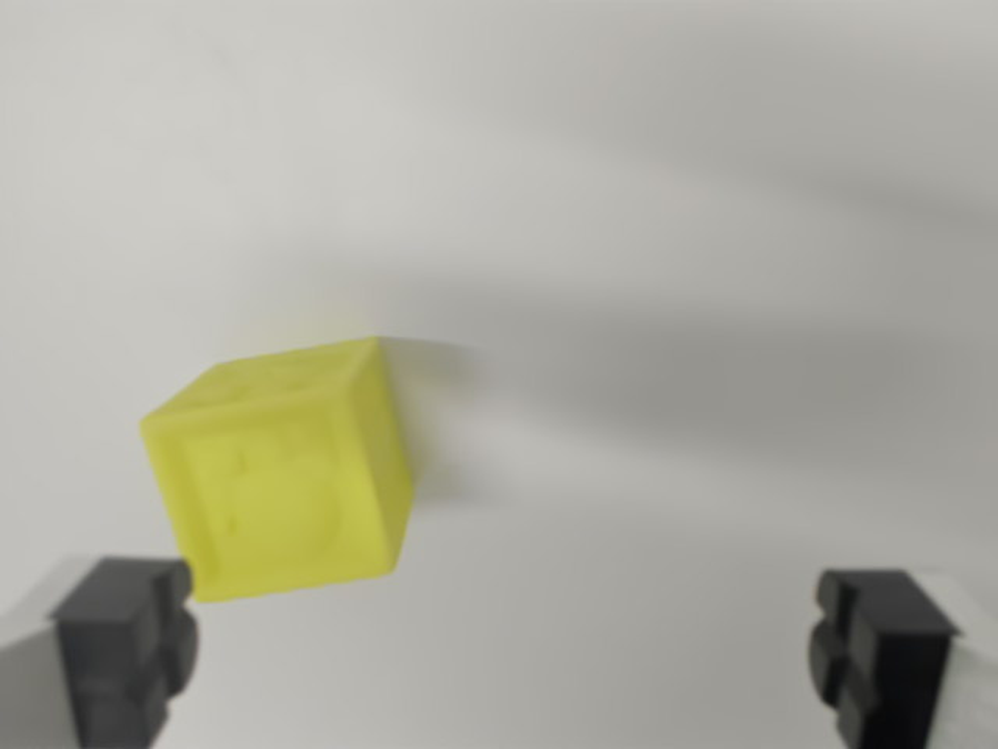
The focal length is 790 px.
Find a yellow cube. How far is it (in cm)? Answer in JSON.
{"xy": [278, 456], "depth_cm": 20.0}
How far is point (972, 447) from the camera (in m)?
0.255
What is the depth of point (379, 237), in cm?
23.6
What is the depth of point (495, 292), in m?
0.241
